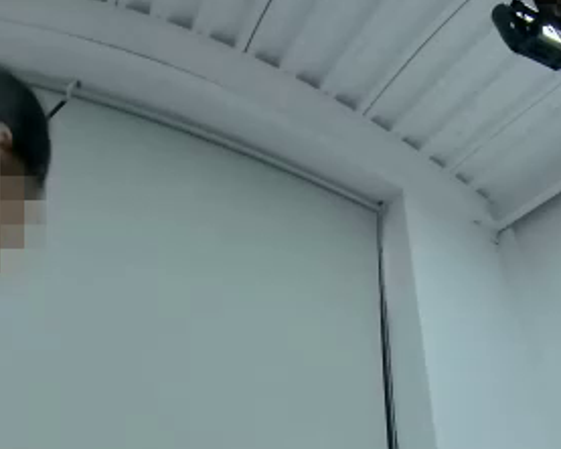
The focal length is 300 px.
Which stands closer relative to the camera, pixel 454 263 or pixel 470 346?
pixel 470 346

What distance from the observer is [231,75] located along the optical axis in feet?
5.205

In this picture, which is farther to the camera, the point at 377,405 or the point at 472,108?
the point at 472,108

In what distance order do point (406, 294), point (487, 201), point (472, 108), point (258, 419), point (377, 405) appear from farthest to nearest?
point (487, 201)
point (472, 108)
point (406, 294)
point (377, 405)
point (258, 419)

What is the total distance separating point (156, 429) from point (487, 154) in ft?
7.287

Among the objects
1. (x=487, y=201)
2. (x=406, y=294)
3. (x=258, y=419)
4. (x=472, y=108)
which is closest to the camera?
(x=258, y=419)

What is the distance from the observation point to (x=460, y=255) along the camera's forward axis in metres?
1.566

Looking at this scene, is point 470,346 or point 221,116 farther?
point 221,116

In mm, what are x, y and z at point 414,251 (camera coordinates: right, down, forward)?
(648, 116, 1434)

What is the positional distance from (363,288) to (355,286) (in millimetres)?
48

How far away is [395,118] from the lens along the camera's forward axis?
1.761 meters

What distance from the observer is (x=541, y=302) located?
1426mm

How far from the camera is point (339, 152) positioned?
5.429 ft

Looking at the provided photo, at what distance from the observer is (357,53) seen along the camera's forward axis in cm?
155.5

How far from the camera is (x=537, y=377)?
122.0 centimetres

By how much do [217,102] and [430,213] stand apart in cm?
126.6

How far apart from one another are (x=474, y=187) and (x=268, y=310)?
1684 millimetres

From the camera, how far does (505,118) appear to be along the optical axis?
150.6 cm

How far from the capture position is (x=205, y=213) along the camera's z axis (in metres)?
1.440

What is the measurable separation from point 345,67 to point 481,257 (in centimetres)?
138.1

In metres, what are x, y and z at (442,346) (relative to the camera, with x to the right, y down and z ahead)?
(0.688, 0.527, 1.135)

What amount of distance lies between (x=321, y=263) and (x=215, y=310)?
0.554 meters

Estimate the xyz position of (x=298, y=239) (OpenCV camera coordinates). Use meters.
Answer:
(0.085, 0.072, 1.539)
